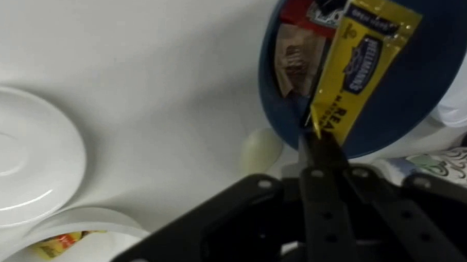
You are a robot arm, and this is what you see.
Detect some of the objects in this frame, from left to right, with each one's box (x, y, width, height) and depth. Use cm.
- yellow red packet: [30, 231, 76, 29]; 32.2 cm
- brown sugar packet: [274, 24, 52, 73]; 31.3 cm

